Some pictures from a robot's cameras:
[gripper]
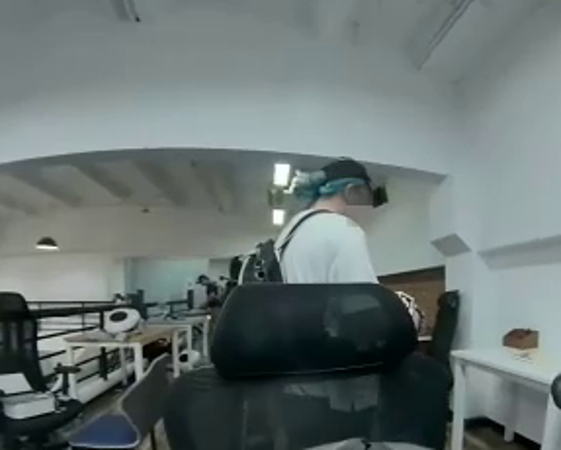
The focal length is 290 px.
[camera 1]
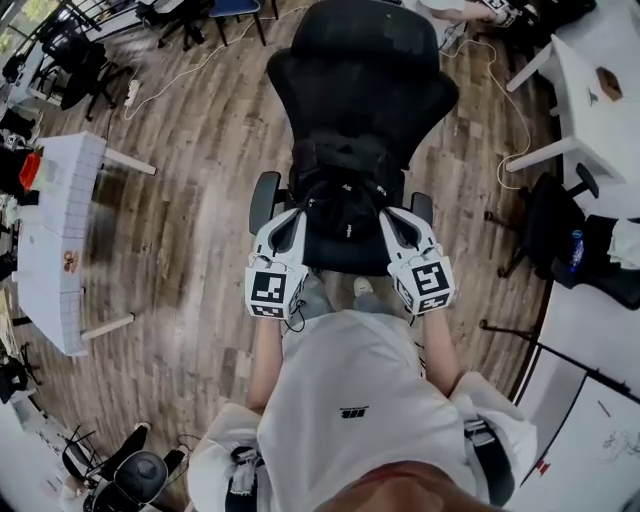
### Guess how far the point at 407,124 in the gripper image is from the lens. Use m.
2.31

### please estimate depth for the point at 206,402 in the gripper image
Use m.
0.43

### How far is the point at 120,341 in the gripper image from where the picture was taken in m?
2.52

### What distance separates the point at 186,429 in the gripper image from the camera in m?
0.40

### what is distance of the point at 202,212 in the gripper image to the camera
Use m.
5.90

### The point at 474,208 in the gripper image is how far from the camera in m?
2.08

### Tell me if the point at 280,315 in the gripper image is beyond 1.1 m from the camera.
No

